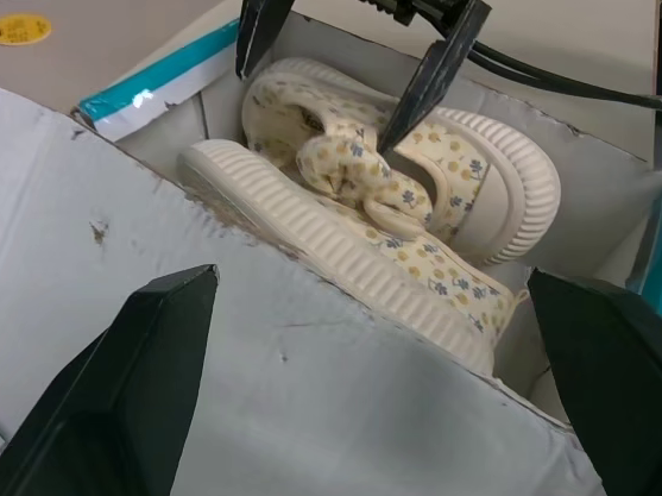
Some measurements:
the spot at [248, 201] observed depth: 6.7 inches
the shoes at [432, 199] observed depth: 8.3 inches
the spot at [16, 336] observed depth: 7.1 inches
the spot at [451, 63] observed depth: 7.2 inches
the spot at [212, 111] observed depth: 9.5 inches
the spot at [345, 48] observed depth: 9.5 inches
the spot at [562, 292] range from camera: 3.4 inches
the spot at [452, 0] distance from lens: 7.6 inches
